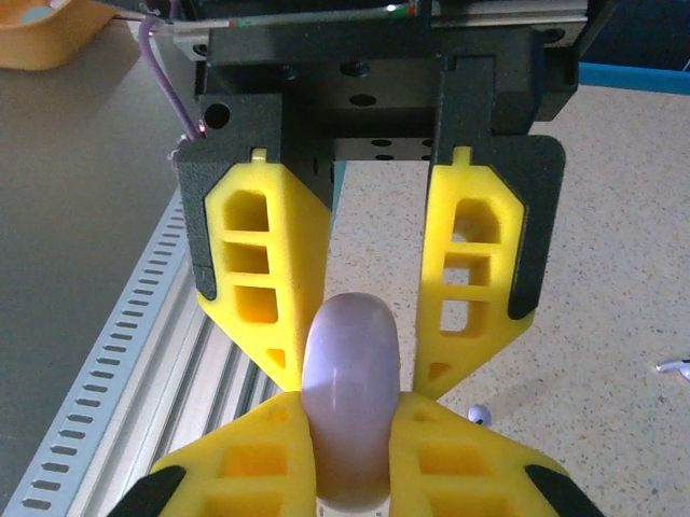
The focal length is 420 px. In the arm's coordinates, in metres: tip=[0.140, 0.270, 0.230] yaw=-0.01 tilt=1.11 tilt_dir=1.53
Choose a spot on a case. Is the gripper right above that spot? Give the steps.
Case: pixel (346, 404)
Spot straight below the gripper: (352, 419)
Error right in the picture ≈ -0.002 m
Error up in the picture ≈ -0.002 m
Picture right, in the arm's axes = (cos(yaw), sin(yaw)) = (cos(-0.01), sin(-0.01)) = (1.000, -0.010)
Picture up, in the arm's axes = (-sin(yaw), cos(yaw)) = (0.010, 1.000)
Move = error right · picture right + error up · picture up = -0.002 · (1.000, -0.010) + (-0.002) · (0.010, 1.000) = (-0.002, -0.002) m
Goal = tip + move = (0.140, 0.270) + (-0.002, -0.002) = (0.138, 0.268) m
Distance to move = √((-0.002)² + (-0.002)²) = 0.003 m
Lined up (within 0.02 m)? 0.003 < 0.02, so yes
